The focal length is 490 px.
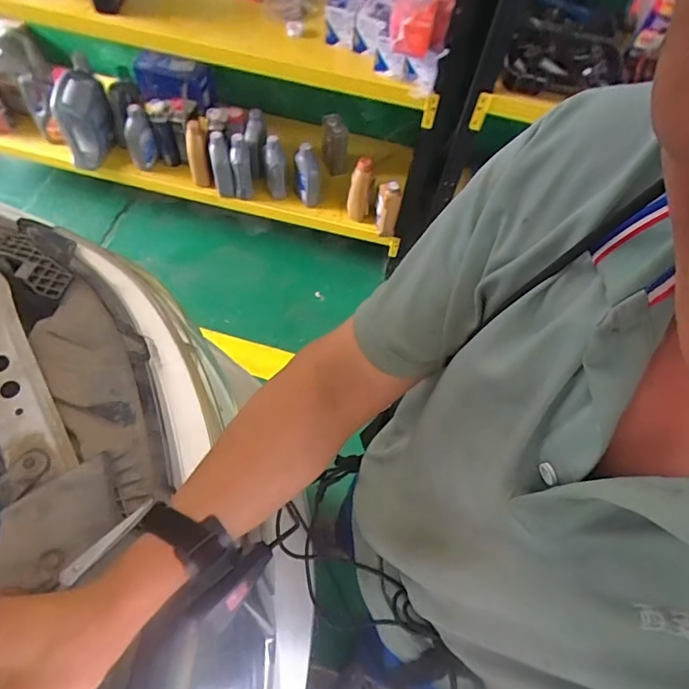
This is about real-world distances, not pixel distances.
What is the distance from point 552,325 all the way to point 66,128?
6.232 ft

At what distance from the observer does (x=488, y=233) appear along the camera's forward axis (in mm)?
291

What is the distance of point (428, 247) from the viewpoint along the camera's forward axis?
34.1cm

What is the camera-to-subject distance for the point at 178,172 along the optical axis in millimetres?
1734

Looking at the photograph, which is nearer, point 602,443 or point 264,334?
point 602,443

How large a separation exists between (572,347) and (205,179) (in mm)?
1680

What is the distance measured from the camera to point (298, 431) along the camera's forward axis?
386mm

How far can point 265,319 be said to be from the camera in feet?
6.182

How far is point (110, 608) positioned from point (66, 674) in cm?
3.8

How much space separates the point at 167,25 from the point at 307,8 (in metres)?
0.417

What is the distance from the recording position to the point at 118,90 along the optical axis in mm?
1663

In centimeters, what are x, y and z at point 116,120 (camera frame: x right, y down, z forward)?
(-82.0, -80.5, 175.6)

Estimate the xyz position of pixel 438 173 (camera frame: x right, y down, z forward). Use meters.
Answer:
(0.291, -0.528, 1.504)

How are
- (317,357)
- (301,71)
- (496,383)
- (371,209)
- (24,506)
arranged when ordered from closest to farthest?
1. (496,383)
2. (317,357)
3. (24,506)
4. (301,71)
5. (371,209)

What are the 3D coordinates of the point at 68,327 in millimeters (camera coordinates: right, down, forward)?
(-324, -20, 573)

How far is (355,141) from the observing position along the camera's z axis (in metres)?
1.836

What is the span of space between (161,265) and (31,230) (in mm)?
1193

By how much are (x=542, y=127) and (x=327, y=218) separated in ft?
4.941

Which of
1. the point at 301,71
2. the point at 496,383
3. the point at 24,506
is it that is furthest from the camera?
the point at 301,71

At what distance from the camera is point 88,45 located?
62.37 inches

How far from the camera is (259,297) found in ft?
6.183

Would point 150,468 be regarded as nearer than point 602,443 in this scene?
No
